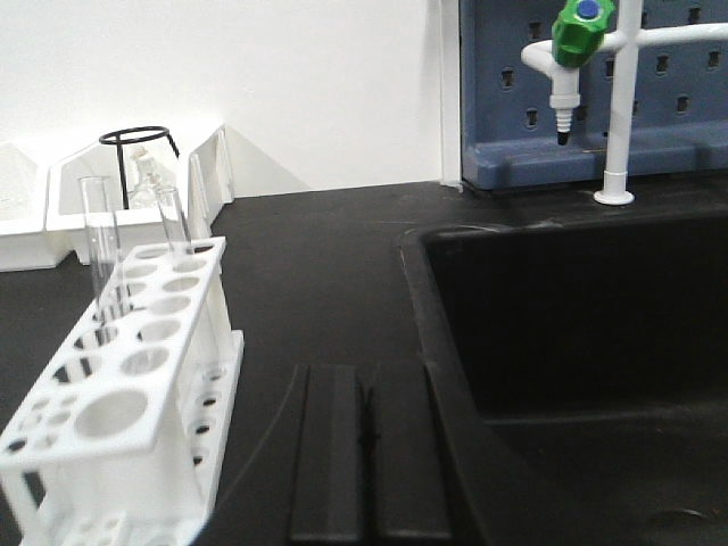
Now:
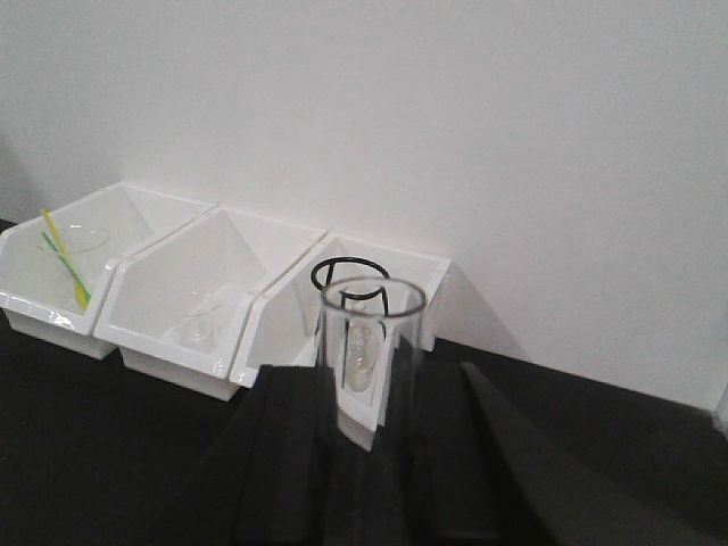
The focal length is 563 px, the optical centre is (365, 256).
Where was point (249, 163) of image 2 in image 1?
[20, 89]
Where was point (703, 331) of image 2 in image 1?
[413, 119]
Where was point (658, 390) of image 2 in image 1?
[403, 178]
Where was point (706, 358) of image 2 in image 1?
[423, 140]
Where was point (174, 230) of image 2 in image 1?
out of view
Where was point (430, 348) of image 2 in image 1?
[230, 202]
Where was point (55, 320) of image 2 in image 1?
out of view
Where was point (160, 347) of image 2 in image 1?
out of view
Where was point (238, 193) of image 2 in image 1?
[18, 123]
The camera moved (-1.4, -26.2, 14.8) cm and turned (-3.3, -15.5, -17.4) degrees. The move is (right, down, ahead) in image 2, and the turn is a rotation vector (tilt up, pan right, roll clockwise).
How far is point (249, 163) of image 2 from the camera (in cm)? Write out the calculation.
Match in image 1: (20, 89)
Lens distortion: small
With the camera's turn undone = (20, 89) rotated by (3.3, 15.5, 17.4) degrees = (259, 6)
Shift in y = 6 - 163 = -157 px
Pixels from centre = 6 - 256 = -250 px
Depth = (focal length * move down - pixels from centre * move ahead) / shift = (563 * (-26.2) - (-250) * 14.8) / (-157) = (-14750.6 - (-3700)) / (-157) = -11050.6 / (-157) = 70.4 cm
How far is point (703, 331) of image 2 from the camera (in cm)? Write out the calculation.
Match in image 1: (413, 119)
Lens distortion: small
With the camera's turn undone = (413, 119) rotated by (3.3, 15.5, 17.4) degrees = (623, 120)
Shift in y = 120 - 331 = -211 px
Pixels from centre = 120 - 256 = -136 px
Depth = (focal length * move down - pixels from centre * move ahead) / shift = (563 * (-26.2) - (-136) * 14.8) / (-211) = (-14750.6 - (-2012.8)) / (-211) = -12737.8 / (-211) = 60.4 cm
